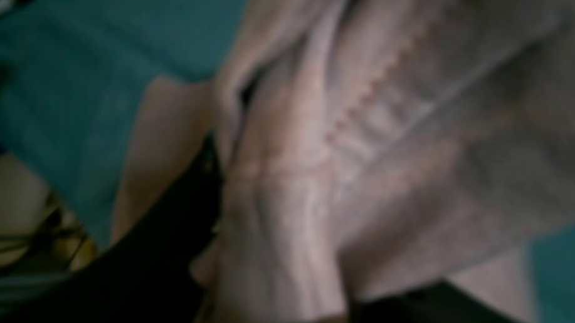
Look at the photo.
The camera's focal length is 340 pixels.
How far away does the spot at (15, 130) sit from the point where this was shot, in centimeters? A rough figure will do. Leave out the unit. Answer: 36
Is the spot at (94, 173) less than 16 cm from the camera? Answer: no
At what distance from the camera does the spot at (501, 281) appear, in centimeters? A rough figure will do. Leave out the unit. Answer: 15
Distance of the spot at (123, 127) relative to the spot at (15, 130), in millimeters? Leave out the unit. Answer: 178
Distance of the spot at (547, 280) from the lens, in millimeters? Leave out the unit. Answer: 157
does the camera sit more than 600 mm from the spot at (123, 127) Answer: no
